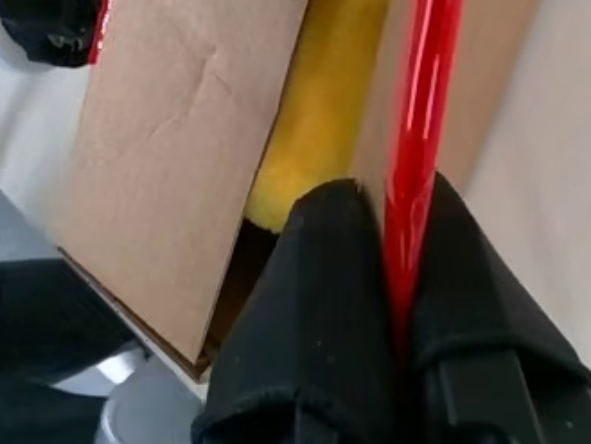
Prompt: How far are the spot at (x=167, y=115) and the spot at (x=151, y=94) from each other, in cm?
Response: 0.6 cm

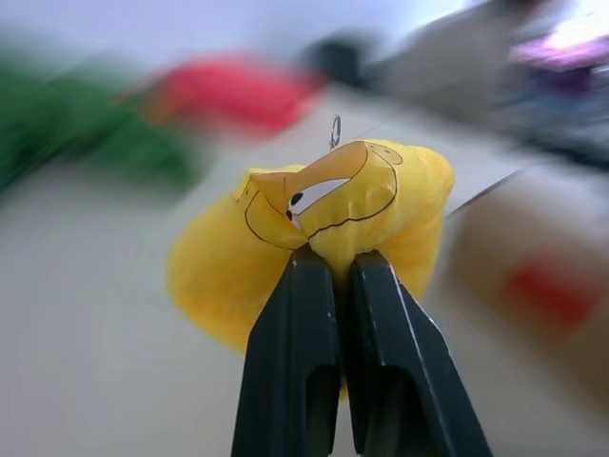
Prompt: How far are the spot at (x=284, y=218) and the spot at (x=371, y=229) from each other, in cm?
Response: 2.5 cm

